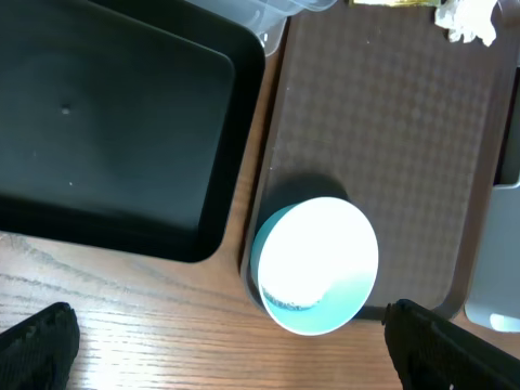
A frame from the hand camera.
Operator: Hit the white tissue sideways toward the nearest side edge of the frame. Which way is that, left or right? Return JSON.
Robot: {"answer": "right"}
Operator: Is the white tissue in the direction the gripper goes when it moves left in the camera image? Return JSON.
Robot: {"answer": "no"}
